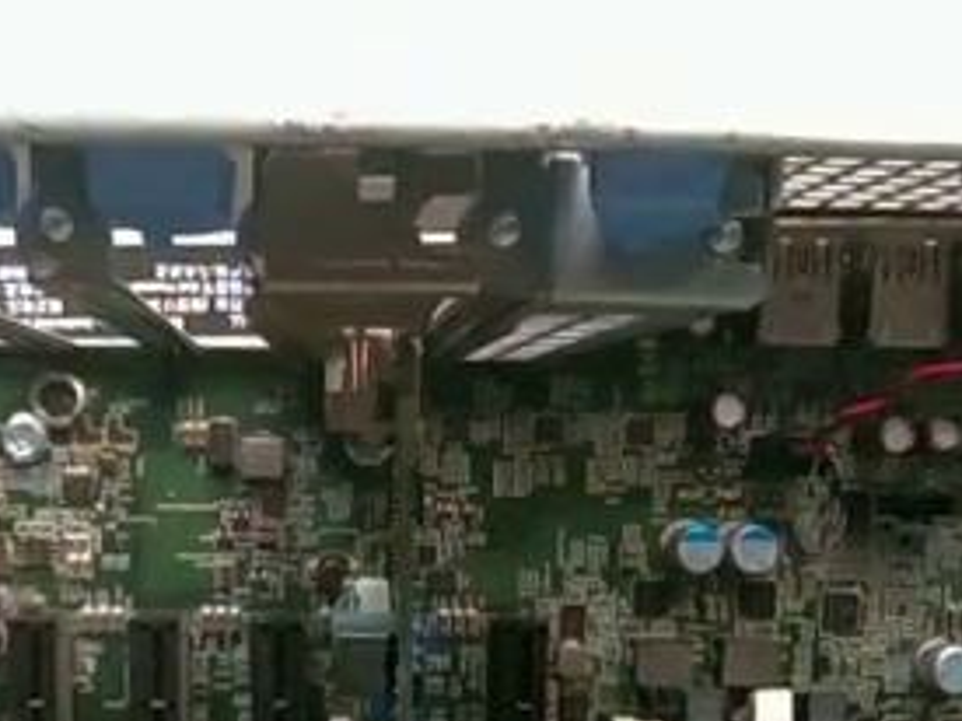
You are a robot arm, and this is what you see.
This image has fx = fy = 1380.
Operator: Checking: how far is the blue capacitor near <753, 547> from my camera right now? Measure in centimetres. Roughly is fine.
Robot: Looks like 23 cm.
